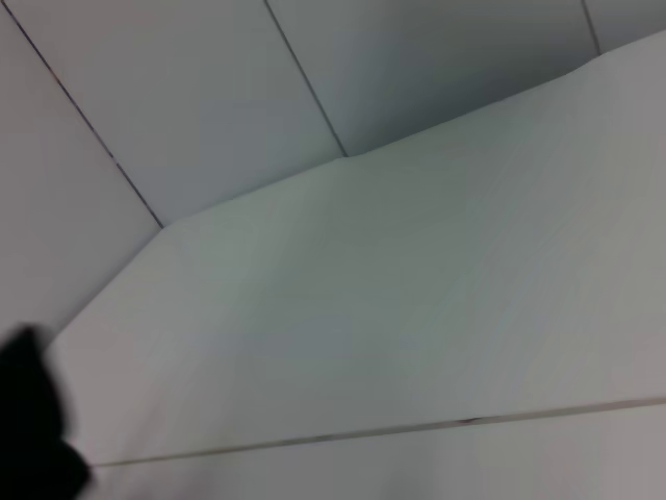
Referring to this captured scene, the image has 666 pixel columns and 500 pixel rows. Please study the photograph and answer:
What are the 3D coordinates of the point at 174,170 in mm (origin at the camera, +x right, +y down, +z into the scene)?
(-298, -150, 1145)

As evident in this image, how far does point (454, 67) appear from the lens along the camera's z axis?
3.021ft

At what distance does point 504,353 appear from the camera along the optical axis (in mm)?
441

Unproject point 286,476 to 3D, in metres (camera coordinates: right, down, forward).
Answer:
(-0.036, 0.155, 0.441)

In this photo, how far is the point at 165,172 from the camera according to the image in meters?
1.15

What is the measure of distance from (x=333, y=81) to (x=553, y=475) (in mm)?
751

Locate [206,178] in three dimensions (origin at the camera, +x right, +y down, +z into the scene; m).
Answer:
(-0.239, -0.135, 1.139)

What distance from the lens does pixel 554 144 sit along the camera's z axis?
69.7 centimetres

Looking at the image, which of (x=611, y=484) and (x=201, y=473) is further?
(x=201, y=473)

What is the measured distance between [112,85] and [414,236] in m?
0.67

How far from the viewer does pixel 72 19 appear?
1016mm

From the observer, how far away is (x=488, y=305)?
19.61 inches

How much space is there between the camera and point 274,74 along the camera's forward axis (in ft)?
3.25

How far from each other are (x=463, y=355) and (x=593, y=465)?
0.14m

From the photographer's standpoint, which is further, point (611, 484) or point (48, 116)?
point (48, 116)

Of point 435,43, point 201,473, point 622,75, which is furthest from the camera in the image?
point 435,43

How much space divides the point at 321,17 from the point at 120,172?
489 millimetres

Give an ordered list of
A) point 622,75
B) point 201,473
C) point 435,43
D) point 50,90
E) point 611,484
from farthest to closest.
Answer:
point 50,90
point 435,43
point 622,75
point 201,473
point 611,484

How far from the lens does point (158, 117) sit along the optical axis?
3.564 ft

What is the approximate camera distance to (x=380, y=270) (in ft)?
2.09

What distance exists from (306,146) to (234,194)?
0.18m

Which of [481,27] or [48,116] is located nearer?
[481,27]

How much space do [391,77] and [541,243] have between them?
49.2 centimetres
